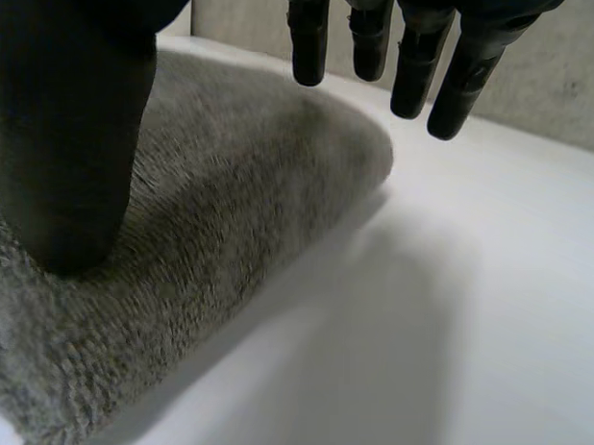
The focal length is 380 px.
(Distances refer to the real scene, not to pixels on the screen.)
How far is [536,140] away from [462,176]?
0.655 feet

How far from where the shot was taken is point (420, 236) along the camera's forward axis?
0.337 m

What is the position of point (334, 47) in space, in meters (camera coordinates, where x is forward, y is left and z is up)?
(0.704, -0.071, 0.328)

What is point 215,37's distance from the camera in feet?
2.834

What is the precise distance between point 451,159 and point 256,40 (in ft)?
1.767

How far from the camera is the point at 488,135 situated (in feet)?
1.749

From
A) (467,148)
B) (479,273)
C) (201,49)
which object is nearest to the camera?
(479,273)

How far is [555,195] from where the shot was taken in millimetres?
423

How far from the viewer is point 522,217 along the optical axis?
0.381 metres

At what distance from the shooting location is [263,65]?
708 millimetres

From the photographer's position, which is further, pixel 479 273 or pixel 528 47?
pixel 528 47

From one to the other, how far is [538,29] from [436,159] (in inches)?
10.38

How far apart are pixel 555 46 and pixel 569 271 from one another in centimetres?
36.7

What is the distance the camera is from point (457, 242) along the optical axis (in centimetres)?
33.8

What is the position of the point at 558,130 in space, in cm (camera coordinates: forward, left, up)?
(54.6, -38.1, 13.4)

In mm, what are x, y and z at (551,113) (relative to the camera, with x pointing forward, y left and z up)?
(545, -370, 158)

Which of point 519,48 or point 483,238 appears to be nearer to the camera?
point 483,238

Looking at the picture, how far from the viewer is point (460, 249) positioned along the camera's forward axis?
33.1cm

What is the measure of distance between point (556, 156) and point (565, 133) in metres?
0.066

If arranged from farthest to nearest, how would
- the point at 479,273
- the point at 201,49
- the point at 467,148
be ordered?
the point at 201,49
the point at 467,148
the point at 479,273

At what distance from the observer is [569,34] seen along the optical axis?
19.89 inches

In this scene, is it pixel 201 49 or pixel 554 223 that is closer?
pixel 554 223
